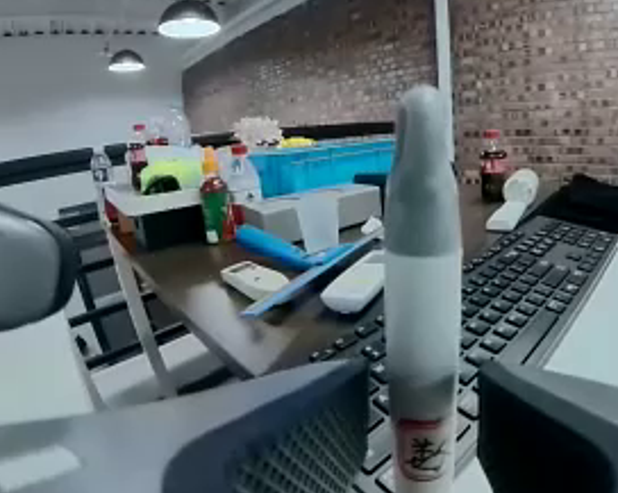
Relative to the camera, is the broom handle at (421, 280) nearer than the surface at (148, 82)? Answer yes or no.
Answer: Yes
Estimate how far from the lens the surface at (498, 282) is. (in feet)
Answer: 0.9
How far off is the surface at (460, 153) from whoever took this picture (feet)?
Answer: 7.3
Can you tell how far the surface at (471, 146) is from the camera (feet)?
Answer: 7.0
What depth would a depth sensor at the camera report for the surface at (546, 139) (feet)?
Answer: 5.6
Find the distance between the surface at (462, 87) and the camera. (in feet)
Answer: 6.7
